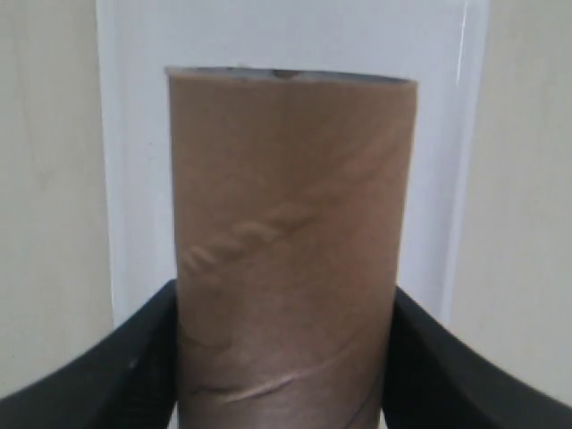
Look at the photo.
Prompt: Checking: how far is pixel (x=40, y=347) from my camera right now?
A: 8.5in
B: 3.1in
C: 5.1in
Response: A

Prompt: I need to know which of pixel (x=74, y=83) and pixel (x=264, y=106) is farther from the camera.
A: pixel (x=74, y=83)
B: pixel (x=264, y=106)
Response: A

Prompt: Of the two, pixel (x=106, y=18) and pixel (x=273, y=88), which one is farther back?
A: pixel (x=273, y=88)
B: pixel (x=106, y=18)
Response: B

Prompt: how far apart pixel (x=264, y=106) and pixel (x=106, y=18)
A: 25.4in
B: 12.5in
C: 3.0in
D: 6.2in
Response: D

